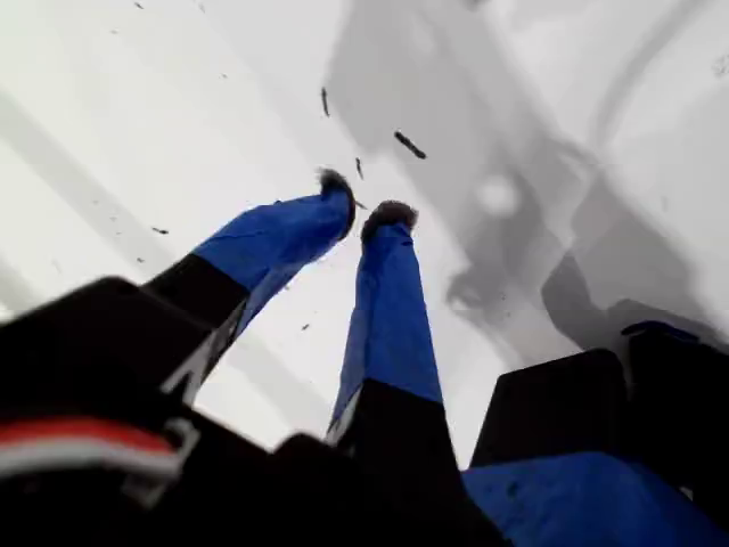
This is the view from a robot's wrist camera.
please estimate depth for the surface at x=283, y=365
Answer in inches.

~11.2 inches.

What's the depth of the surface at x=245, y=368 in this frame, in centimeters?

~29.7 centimeters.

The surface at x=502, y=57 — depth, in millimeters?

~178 millimeters.

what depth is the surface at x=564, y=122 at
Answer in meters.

~0.183 meters.

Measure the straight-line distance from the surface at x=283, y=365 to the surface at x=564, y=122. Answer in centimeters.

~17.5 centimeters.

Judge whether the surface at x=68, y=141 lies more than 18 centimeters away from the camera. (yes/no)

Yes.

